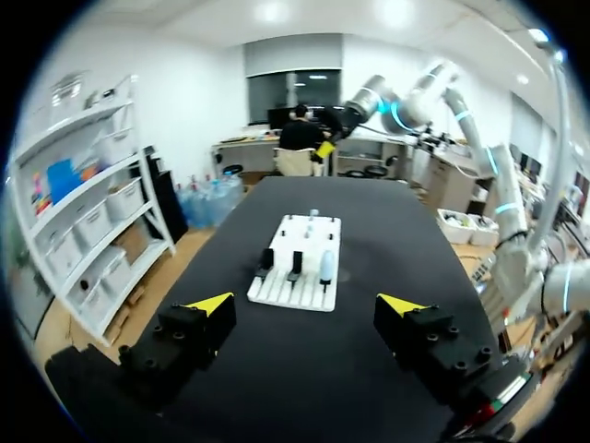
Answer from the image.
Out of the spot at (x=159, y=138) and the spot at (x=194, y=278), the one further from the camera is the spot at (x=159, y=138).
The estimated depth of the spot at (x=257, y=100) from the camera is 2.78 metres.
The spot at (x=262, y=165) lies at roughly 3.05 metres from the camera.
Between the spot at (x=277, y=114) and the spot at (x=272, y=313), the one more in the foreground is the spot at (x=272, y=313).
